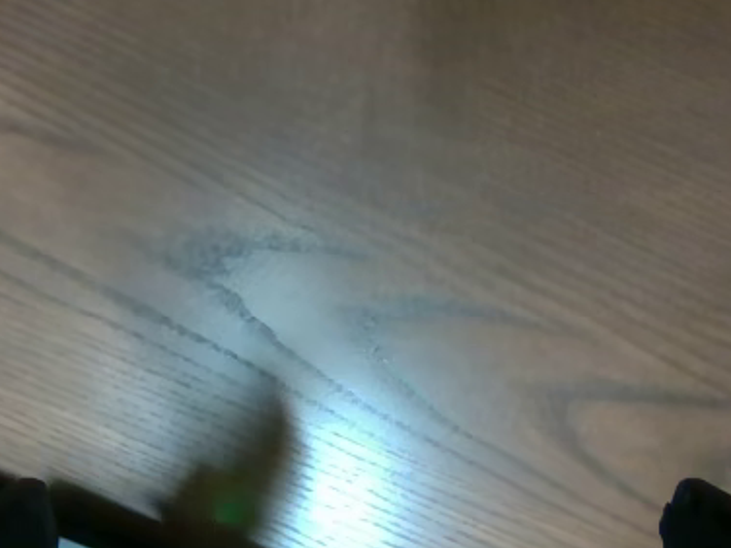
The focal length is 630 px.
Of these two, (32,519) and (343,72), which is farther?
(343,72)

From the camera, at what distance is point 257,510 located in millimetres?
357

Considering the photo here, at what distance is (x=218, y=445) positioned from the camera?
1.149 feet

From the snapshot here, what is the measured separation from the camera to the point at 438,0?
305 mm

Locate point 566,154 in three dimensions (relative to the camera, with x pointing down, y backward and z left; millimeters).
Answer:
(-59, -316, -99)

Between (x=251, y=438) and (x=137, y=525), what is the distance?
9.0 centimetres

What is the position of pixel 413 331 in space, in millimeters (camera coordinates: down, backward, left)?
(31, -335, -25)

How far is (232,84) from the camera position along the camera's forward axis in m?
0.314

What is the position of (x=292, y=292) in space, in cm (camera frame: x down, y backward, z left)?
(1.0, -33.3, 3.9)

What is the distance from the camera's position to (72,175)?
0.325 m

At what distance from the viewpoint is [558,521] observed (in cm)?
35.3

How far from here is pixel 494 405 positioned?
1.120 feet

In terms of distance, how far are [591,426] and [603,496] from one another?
43mm

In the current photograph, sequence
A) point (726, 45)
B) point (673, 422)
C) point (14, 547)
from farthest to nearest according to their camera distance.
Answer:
point (673, 422)
point (726, 45)
point (14, 547)

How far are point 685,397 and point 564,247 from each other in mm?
106

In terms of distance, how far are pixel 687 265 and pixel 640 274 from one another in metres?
0.024

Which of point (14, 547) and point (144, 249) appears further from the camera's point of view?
point (144, 249)

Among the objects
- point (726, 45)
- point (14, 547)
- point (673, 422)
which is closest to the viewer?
point (14, 547)

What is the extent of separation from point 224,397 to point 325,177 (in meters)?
0.132

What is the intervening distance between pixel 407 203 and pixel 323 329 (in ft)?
0.261

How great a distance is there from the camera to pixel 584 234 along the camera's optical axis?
1.060 feet

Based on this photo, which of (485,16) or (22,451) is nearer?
(485,16)

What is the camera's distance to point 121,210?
12.89 inches
